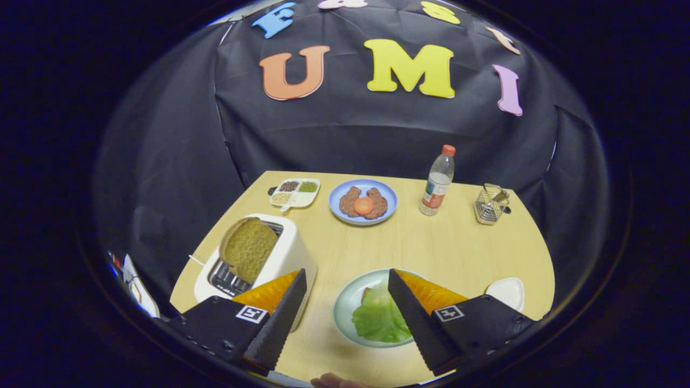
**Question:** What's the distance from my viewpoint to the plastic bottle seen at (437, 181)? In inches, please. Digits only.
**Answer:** 16.0

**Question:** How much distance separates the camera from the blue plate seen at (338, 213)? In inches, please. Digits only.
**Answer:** 19.3

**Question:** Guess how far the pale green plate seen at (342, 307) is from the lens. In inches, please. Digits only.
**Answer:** 10.2

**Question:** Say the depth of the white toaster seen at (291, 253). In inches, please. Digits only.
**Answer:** 8.9

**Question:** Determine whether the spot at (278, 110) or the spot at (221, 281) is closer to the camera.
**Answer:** spot at (221, 281)

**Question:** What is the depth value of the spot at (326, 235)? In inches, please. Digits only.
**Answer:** 17.3

